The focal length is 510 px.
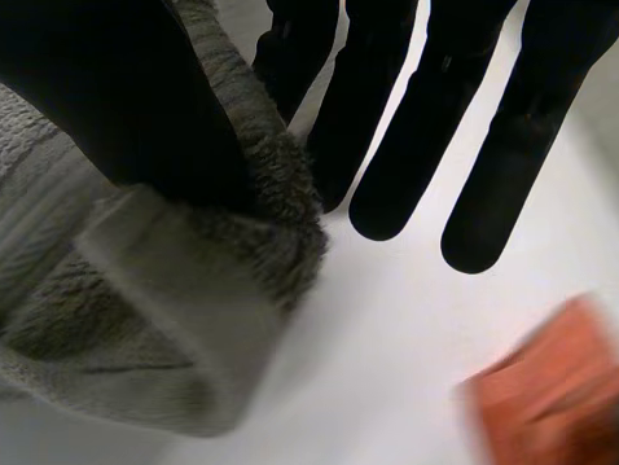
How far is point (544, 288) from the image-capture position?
0.390 meters

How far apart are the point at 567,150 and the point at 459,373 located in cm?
36.3

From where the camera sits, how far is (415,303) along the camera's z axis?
0.301 metres

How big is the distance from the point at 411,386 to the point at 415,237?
0.329 ft

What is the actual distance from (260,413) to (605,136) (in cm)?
52.6

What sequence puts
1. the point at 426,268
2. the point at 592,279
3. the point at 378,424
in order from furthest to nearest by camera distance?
1. the point at 592,279
2. the point at 426,268
3. the point at 378,424

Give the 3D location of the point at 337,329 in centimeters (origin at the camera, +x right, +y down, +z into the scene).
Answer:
(1.4, 5.0, 26.1)

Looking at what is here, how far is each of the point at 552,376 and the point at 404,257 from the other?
123 mm

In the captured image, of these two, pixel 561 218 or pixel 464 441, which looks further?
pixel 561 218

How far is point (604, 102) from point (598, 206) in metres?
0.119

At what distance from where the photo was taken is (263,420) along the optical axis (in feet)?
0.712

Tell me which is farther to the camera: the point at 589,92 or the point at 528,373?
the point at 589,92

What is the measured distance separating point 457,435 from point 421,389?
0.033m

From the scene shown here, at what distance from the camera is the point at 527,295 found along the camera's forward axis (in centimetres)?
37.1

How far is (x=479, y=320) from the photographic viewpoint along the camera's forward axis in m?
0.327

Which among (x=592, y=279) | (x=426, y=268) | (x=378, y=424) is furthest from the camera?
(x=592, y=279)

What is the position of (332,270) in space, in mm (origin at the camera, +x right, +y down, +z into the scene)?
(12, 21, 279)

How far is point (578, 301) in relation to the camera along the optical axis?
385 mm

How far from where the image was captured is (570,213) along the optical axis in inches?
18.91

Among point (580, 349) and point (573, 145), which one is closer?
point (580, 349)

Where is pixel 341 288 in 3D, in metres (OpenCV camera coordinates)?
(0.017, 0.030, 0.277)

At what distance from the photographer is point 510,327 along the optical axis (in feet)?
1.128

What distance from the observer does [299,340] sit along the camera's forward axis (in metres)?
0.246
